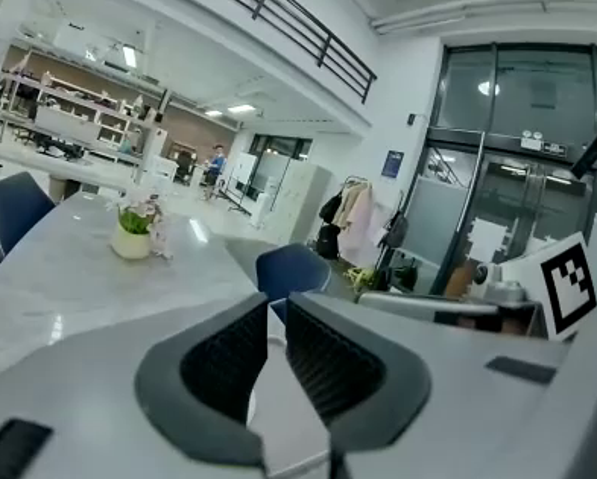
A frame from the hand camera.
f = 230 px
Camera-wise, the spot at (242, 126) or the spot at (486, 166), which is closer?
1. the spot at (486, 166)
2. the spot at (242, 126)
1.
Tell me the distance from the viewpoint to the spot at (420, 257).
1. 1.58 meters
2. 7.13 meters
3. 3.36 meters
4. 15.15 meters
3.
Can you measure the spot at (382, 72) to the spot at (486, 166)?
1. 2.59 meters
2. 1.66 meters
1.
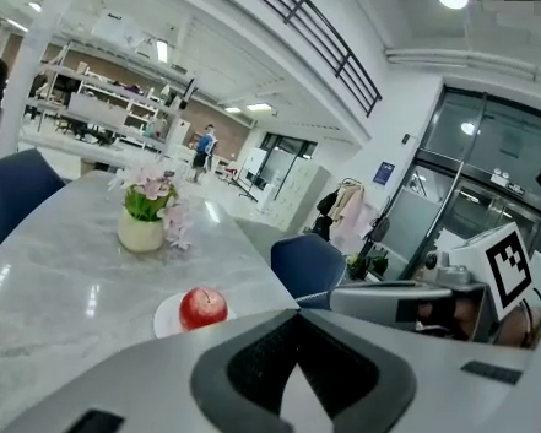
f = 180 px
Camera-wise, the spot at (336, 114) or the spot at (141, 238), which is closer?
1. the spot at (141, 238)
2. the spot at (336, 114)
1.
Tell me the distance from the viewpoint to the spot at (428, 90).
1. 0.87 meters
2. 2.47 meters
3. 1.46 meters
2.
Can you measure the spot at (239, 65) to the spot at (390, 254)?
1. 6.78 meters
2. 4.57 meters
2.
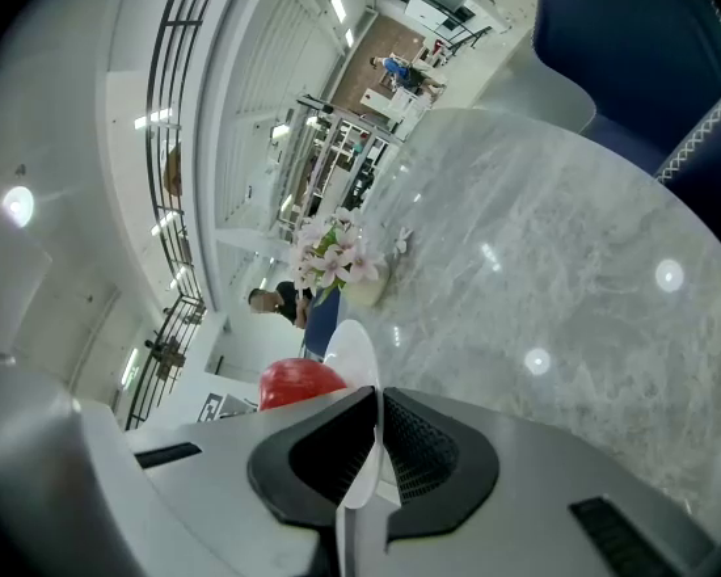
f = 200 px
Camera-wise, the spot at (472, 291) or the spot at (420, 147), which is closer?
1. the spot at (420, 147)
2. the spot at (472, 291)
2.
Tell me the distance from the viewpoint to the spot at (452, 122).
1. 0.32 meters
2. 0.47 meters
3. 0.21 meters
1.
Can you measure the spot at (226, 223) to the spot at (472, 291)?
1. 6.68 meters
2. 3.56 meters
2.
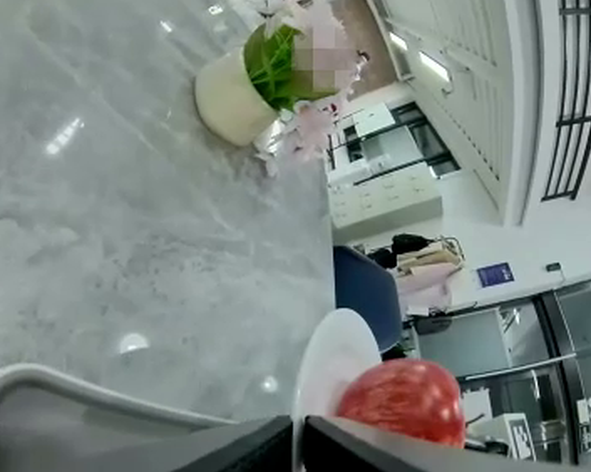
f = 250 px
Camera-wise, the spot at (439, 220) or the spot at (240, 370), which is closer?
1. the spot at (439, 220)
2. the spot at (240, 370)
2.
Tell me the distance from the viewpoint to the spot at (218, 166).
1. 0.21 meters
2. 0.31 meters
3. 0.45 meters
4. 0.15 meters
2.
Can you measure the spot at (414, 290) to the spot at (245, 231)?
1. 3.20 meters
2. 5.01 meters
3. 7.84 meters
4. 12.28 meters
1.
